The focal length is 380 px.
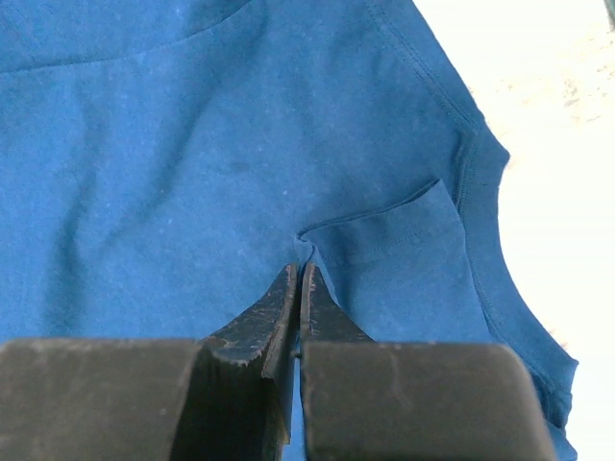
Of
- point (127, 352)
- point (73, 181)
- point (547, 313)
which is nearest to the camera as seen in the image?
point (127, 352)

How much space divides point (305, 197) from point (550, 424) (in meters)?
0.215

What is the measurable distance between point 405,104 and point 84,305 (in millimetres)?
209

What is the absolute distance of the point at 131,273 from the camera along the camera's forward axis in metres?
0.208

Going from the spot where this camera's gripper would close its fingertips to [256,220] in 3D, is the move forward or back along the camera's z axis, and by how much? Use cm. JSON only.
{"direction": "forward", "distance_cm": 6.0}

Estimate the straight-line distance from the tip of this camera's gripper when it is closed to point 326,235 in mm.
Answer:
63

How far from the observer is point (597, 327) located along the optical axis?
24.2cm

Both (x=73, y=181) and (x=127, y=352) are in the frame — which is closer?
(x=127, y=352)

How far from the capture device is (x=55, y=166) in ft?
0.635

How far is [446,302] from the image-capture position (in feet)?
0.725

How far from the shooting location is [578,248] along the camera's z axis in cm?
23.0

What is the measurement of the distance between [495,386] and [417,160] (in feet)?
0.617

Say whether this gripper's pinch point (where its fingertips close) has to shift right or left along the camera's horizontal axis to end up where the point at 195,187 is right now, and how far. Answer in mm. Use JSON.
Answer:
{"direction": "left", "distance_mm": 59}

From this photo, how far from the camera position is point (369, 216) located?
0.674ft

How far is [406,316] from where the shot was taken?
221mm

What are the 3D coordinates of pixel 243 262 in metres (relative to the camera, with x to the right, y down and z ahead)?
(-0.040, 0.019, 0.213)

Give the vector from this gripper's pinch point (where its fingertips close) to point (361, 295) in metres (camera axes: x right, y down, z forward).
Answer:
(0.032, 0.019, 0.065)

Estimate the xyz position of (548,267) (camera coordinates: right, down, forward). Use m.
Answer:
(0.143, 0.024, 0.230)

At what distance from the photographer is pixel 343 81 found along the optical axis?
0.198m

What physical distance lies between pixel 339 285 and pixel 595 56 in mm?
191

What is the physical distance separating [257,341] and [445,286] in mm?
166

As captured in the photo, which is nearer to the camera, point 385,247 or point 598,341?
point 385,247

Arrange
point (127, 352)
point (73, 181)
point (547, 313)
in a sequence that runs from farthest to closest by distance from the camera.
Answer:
point (547, 313), point (73, 181), point (127, 352)

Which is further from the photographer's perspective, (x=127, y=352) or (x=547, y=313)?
(x=547, y=313)

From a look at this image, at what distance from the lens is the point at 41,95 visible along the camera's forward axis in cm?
18.0

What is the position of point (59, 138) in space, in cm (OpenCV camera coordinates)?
(-13.0, -4.6, 19.0)

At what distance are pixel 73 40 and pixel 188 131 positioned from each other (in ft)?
0.207
